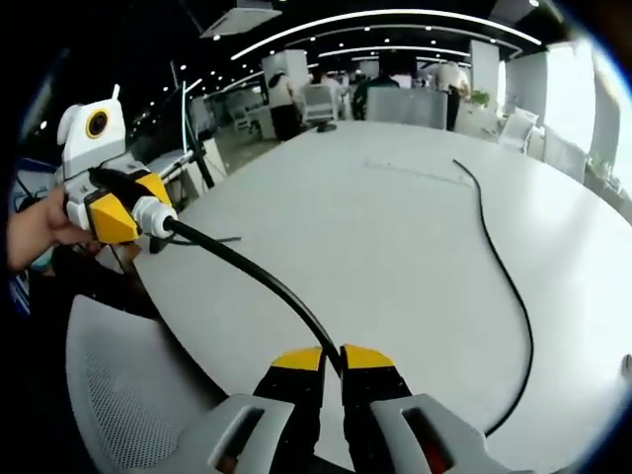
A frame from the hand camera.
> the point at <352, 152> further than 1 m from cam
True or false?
false
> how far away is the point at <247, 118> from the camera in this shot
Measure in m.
3.757 m
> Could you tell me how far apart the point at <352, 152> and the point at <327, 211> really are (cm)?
34.2 cm
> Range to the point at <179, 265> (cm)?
35.6 cm
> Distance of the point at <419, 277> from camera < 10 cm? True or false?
false
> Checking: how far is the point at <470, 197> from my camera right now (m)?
0.375 m
